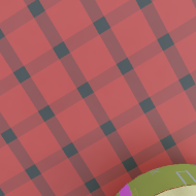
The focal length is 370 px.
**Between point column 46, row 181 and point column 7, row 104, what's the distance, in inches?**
About 1.7 in apart.

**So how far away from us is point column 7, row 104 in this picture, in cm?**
Somewhere near 17.6 cm.

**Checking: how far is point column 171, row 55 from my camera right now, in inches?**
I'd estimate 7.0 in.

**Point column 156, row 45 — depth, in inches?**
Somewhere near 7.0 in.

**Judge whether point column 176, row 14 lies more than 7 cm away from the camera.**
yes

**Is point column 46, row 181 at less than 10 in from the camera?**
yes

